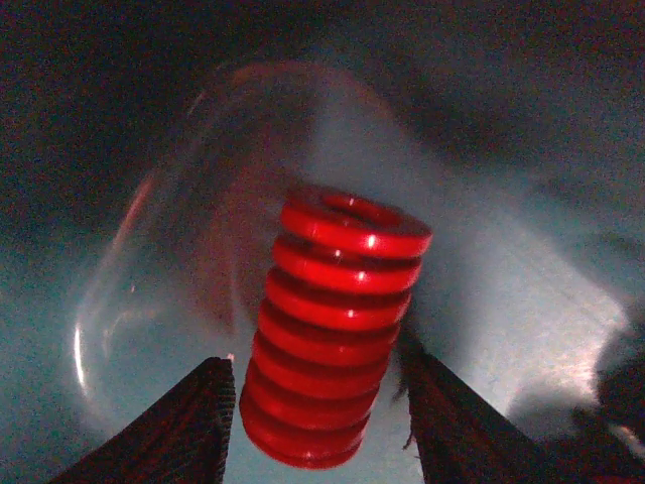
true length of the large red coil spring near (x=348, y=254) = 2 in.
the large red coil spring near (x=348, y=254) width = 1 in.
